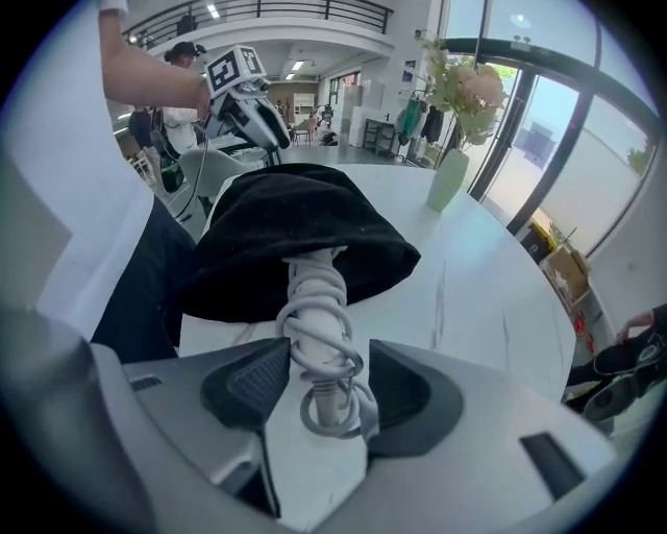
The surface at 421,305 — depth?
16.4 centimetres

Which is at a greater distance from the camera, the surface at 293,257 or the surface at 298,160?
The surface at 298,160

What's the camera depth reading for the surface at 287,141?
24.4 centimetres

